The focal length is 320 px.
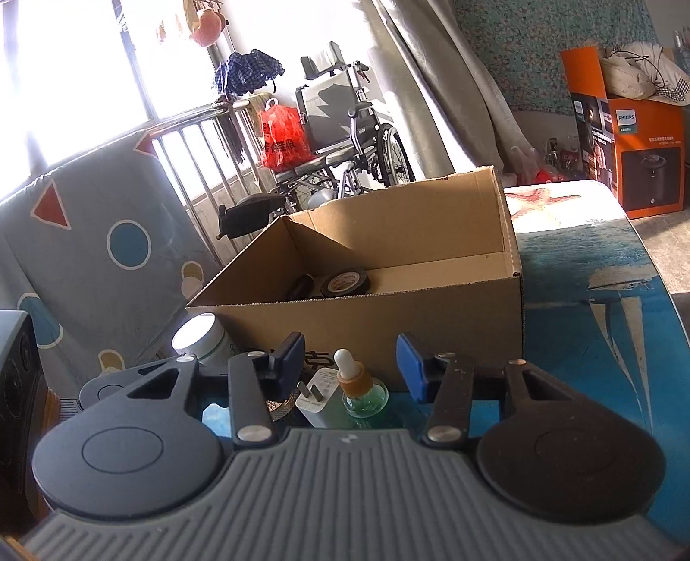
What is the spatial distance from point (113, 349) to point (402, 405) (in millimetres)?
1312

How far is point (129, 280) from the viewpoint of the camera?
1165mm

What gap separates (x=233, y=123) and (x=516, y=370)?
2.13 m

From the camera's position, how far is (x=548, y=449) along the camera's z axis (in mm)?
45

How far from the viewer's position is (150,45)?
4.679ft

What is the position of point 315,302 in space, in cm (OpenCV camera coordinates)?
(-2.6, 2.7, 23.6)

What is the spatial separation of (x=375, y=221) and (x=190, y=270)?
4.336ft

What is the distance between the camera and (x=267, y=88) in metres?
2.08

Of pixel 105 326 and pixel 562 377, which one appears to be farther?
pixel 105 326

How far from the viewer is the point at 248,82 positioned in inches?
56.41

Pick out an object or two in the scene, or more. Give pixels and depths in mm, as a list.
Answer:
- black tape roll [345, 280]: 454 mm

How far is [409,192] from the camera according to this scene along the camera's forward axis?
0.40m

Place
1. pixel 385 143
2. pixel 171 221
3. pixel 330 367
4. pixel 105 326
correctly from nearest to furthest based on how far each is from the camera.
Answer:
pixel 330 367 → pixel 105 326 → pixel 171 221 → pixel 385 143

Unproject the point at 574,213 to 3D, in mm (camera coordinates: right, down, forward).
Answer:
(344, -79, 405)

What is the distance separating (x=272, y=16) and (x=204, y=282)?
5.873 feet

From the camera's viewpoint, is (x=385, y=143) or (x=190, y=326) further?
(x=385, y=143)

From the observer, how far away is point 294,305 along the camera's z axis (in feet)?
0.81

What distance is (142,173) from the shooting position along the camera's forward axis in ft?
4.14
